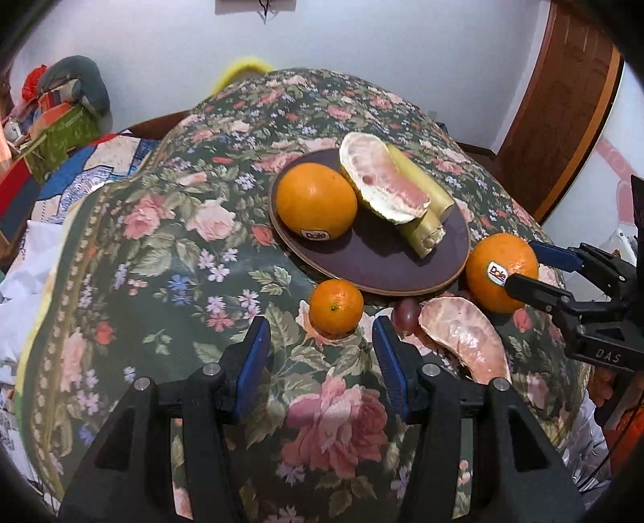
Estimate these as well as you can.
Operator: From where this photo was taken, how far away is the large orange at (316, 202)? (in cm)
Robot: 16.4 centimetres.
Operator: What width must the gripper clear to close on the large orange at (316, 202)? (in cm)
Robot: 6.1 centimetres.
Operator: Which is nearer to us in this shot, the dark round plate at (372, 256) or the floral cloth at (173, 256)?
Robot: The floral cloth.
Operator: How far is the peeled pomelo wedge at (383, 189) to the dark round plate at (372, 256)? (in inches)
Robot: 2.1 inches.
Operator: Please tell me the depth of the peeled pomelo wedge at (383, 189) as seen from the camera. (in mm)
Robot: 182 millimetres.
